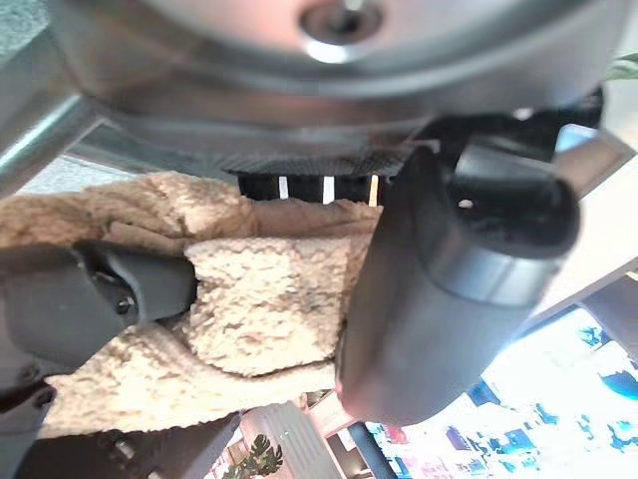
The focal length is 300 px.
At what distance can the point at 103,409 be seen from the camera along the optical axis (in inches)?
3.73

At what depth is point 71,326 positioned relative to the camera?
7.1 centimetres

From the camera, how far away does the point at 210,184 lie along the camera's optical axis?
110 millimetres

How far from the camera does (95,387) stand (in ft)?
0.301

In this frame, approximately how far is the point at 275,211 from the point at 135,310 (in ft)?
0.190

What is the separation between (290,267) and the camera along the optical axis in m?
0.097

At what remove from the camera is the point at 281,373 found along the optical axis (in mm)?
106

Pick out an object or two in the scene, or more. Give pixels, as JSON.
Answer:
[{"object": "cloth", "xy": [260, 300]}]

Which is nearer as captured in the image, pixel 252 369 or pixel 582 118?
pixel 582 118

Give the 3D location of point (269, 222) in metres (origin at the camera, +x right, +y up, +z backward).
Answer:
(-0.025, 0.012, -0.118)

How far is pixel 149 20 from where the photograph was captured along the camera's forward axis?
4.8cm

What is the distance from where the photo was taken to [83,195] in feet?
0.332

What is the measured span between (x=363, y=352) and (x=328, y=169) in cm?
5.3

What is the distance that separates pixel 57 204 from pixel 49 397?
2.32 inches

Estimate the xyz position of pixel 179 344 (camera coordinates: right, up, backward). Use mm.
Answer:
(-49, -30, -97)

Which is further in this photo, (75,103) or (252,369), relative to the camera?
(75,103)

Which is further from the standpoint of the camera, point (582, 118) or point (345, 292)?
point (345, 292)
